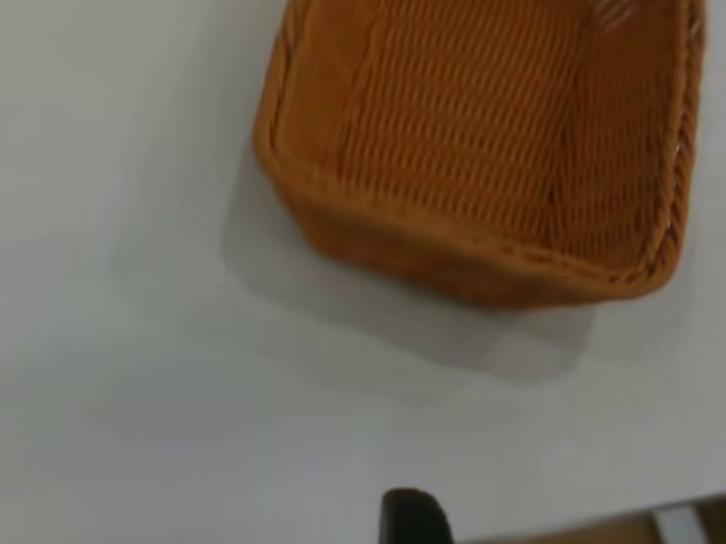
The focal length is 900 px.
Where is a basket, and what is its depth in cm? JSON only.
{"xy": [480, 144], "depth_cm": 51.6}
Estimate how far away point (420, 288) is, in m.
0.485
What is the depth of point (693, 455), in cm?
45.8
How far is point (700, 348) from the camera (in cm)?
48.5
